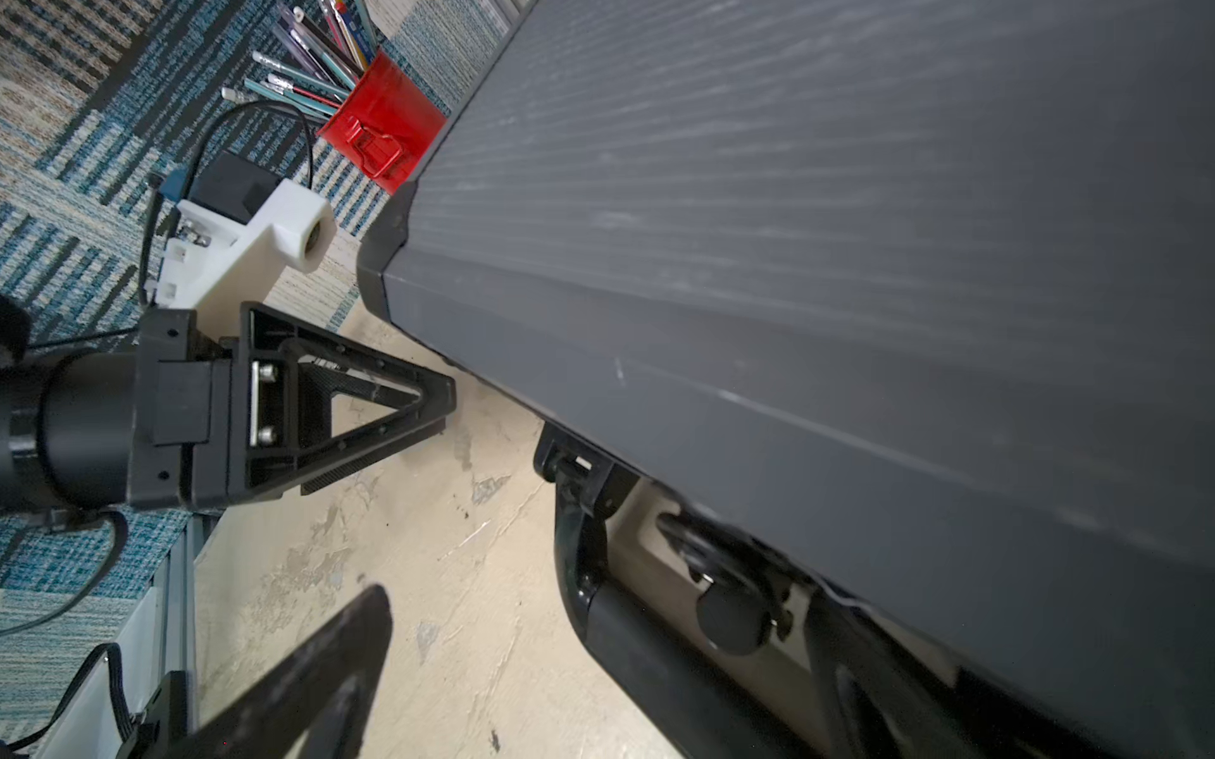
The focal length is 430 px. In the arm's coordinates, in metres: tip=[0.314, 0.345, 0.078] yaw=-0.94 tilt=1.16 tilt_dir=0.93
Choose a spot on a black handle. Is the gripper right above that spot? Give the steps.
Black handle: at (632, 637)
Going straight down, the gripper lands at: (691, 639)
Offset right in the picture ≈ -0.019 m
Offset up in the picture ≈ 0.001 m
Picture right, in the arm's axes = (cos(yaw), sin(yaw)) = (cos(-0.94), sin(-0.94)) = (0.590, -0.808)
Picture up, in the arm's axes = (-sin(yaw), cos(yaw)) = (0.808, 0.590)
Move = offset right × picture right + offset up × picture up = -0.019 × (0.590, -0.808) + 0.001 × (0.808, 0.590) = (-0.010, 0.016) m
Target = tip + move = (0.314, 0.345) + (-0.010, 0.016) = (0.304, 0.361) m
Length of the move = √((-0.010)² + 0.016²) = 0.019 m
Lined up (within 0.02 m)? 0.019 < 0.02, so yes
